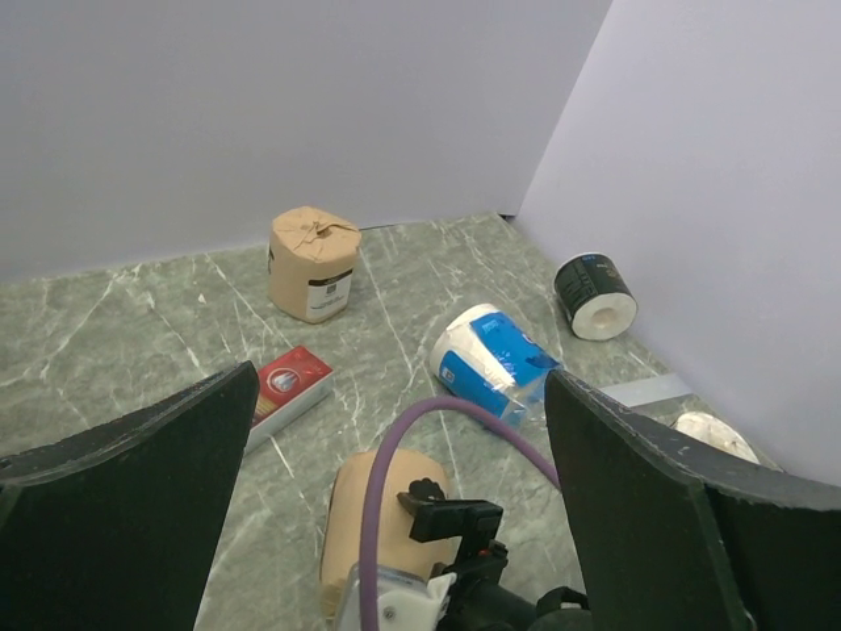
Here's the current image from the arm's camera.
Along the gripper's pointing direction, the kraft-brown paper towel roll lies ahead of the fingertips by 2.8 centimetres.
